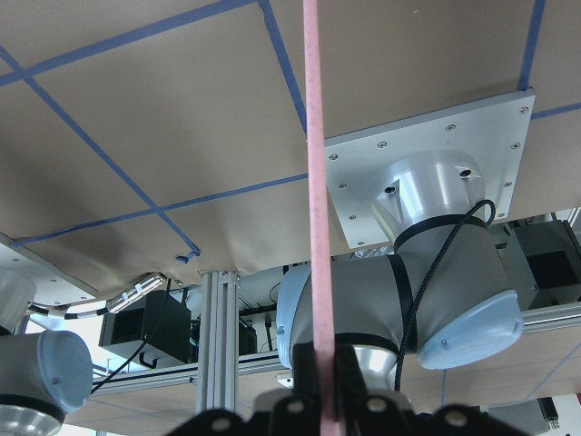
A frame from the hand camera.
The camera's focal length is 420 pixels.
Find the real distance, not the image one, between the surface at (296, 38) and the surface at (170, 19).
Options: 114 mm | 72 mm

114 mm

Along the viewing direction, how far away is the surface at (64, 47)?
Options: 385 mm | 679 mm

385 mm

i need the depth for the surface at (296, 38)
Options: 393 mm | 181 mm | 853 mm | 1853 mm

393 mm

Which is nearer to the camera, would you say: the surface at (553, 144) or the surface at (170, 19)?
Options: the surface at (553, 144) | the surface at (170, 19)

the surface at (170, 19)

